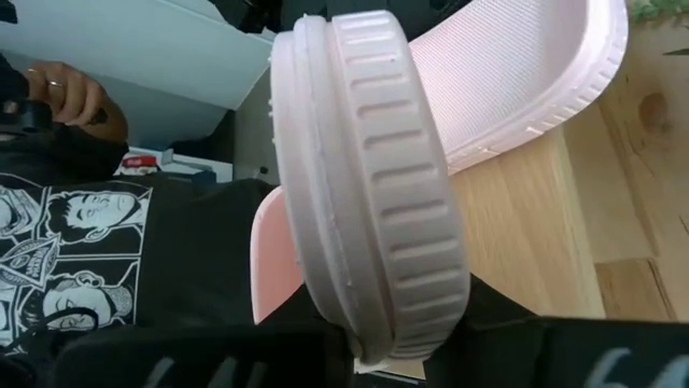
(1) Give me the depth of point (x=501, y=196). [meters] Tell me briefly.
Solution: Maybe 0.19m.
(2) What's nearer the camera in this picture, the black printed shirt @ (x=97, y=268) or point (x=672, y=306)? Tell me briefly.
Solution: Pretty sure it's point (x=672, y=306).
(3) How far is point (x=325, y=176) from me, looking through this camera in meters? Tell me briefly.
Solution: Point (x=325, y=176) sits about 0.06m away.
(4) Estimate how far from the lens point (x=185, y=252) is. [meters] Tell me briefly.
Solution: Around 0.58m.
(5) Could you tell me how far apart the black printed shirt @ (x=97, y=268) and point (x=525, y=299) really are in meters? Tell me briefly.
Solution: That's roughly 0.60m.
